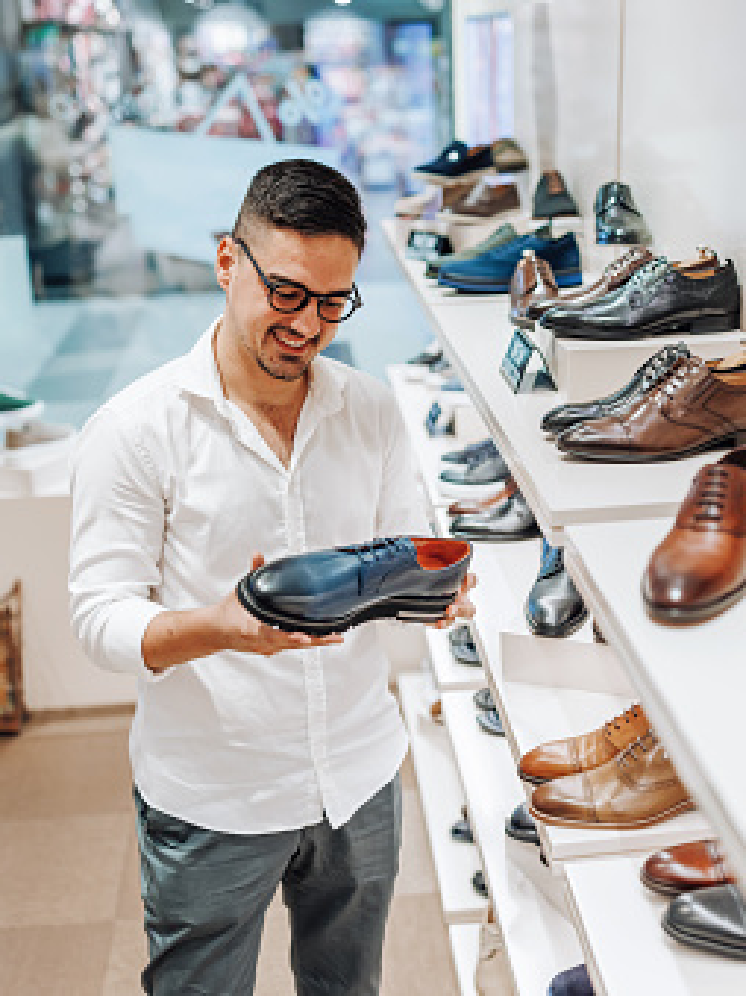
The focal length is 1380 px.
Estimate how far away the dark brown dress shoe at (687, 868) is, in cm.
167.7
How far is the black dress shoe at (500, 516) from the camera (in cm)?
273.6
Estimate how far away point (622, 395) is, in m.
1.619
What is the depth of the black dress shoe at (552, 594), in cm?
220.3
